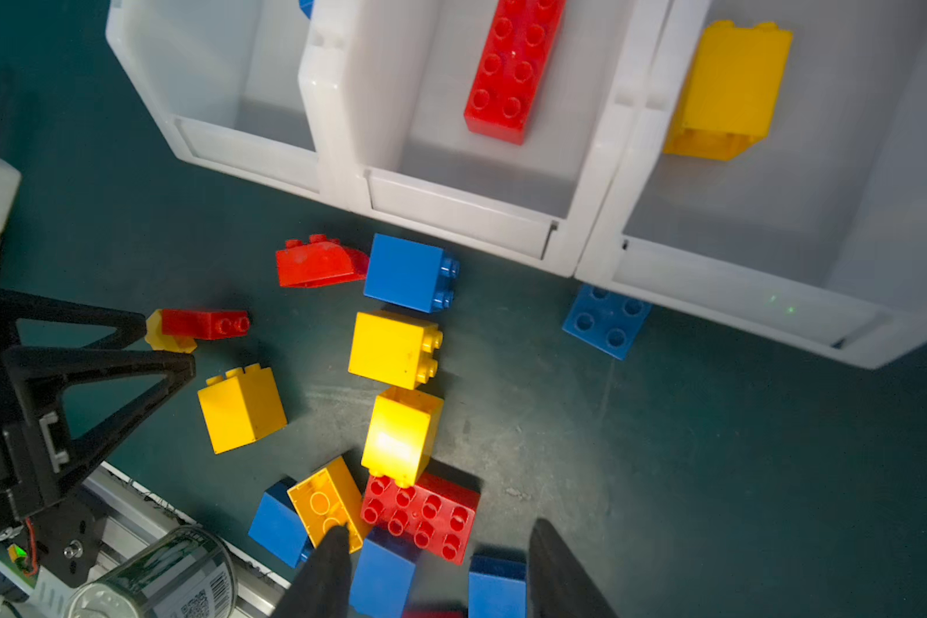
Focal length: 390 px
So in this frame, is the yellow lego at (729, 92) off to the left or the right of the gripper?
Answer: right
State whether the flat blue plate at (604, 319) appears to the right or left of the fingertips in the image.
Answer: right
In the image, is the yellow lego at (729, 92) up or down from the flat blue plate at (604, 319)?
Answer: up
